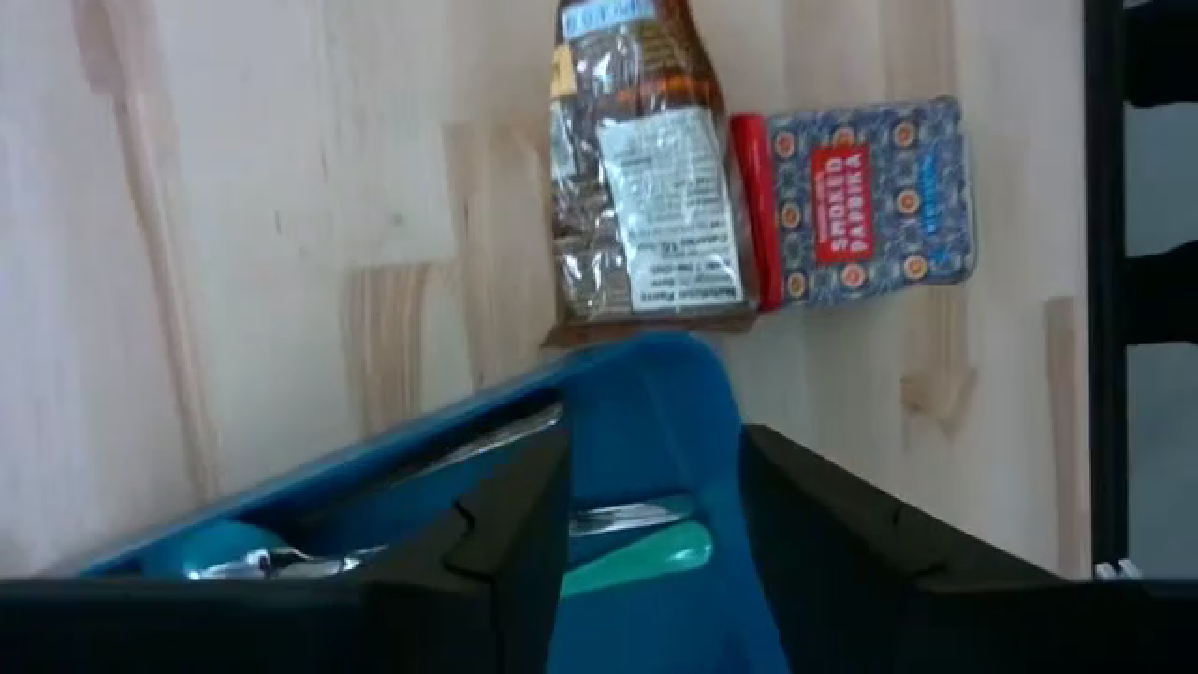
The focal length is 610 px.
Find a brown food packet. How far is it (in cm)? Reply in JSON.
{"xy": [650, 218], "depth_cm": 19.5}
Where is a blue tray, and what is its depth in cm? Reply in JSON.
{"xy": [642, 390], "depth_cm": 23.2}
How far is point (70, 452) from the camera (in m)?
0.20
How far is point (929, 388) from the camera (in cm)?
26.0
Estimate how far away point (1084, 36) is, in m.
0.26
